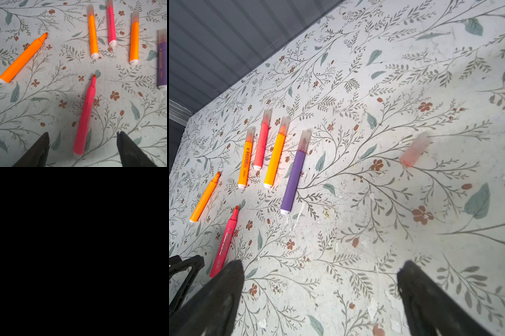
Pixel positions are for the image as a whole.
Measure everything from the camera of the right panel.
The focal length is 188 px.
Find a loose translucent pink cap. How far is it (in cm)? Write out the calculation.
Position in the image: (415, 149)
Opposite edges: (404, 165), (428, 133)
Apparent size = √((428 − 404)² + (165 − 133)²) = 40 px
Actual size ≈ 4.5 cm
Depth = focal length × actual size / apparent size = 188 × 4.5 / 40 = 21.1 cm
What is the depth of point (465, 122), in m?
0.205
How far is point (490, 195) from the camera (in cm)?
17.3
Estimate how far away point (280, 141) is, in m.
0.357
